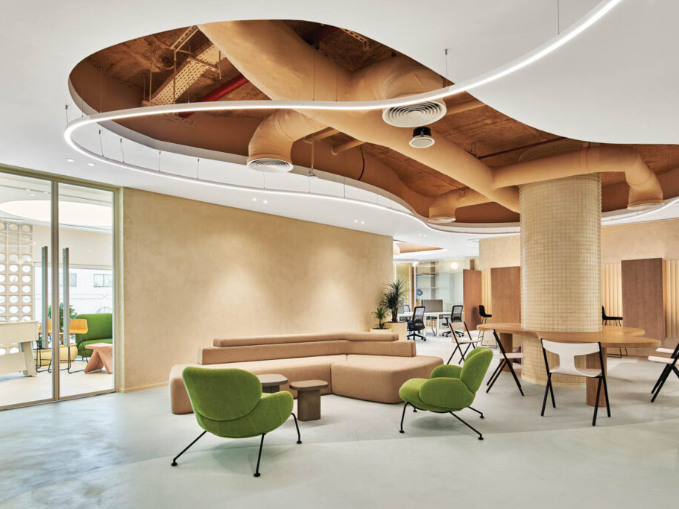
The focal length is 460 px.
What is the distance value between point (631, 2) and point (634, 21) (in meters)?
0.24

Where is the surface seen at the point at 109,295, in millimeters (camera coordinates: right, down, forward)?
(-3583, 638, 7207)

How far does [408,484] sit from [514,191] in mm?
6386

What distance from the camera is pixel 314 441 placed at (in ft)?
14.9

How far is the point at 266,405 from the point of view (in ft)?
13.0

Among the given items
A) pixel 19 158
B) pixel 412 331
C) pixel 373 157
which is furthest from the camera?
pixel 412 331

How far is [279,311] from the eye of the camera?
32.1ft

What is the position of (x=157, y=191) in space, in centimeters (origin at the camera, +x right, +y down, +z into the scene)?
(-301, -104, 765)

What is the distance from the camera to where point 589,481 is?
11.7ft

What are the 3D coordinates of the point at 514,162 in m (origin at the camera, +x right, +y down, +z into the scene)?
(3.30, -1.74, 8.64)

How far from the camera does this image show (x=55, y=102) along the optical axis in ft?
13.6

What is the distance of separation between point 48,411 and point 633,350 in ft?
38.9

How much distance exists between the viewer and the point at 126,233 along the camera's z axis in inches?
287

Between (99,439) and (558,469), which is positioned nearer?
(558,469)

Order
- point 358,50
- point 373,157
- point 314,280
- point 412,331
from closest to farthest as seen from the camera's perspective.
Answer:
point 358,50 < point 373,157 < point 314,280 < point 412,331

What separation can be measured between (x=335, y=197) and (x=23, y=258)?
4531 millimetres

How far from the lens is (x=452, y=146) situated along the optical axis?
20.8ft

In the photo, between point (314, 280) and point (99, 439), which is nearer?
point (99, 439)

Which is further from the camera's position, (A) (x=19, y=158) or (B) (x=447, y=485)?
(A) (x=19, y=158)

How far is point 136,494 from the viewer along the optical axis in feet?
11.2

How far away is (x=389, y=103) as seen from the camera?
3235 millimetres

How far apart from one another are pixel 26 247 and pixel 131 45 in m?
3.57

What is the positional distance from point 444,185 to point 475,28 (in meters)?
7.41
